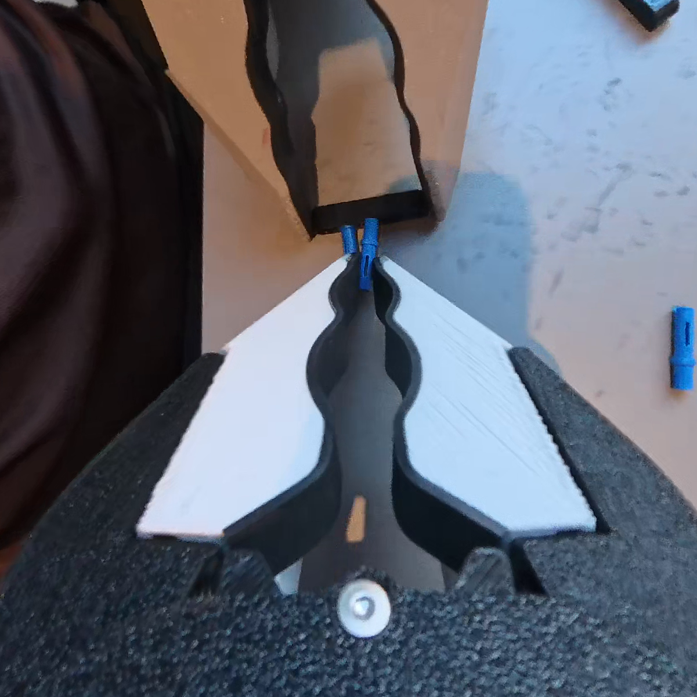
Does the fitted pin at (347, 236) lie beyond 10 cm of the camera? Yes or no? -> Yes.
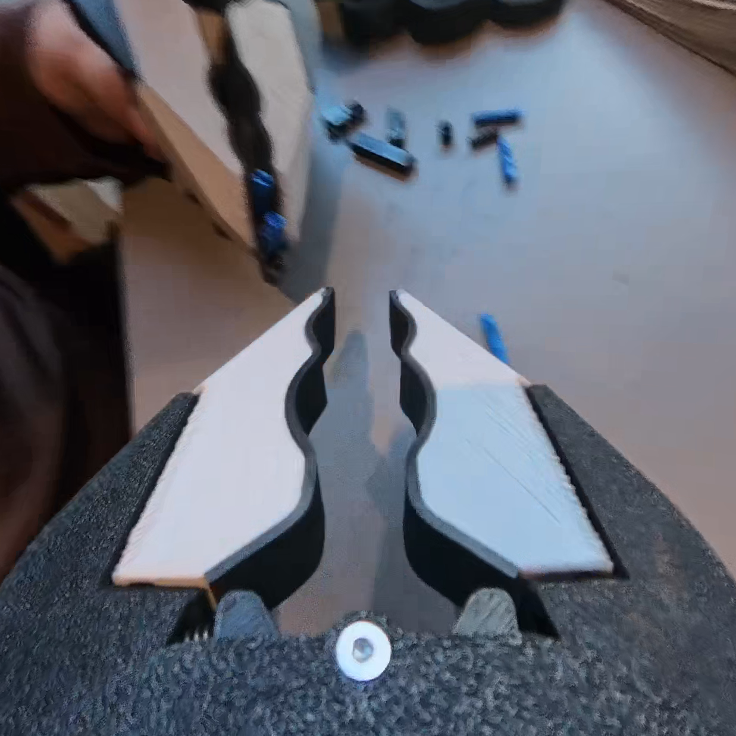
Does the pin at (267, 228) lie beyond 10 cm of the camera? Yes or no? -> Yes.
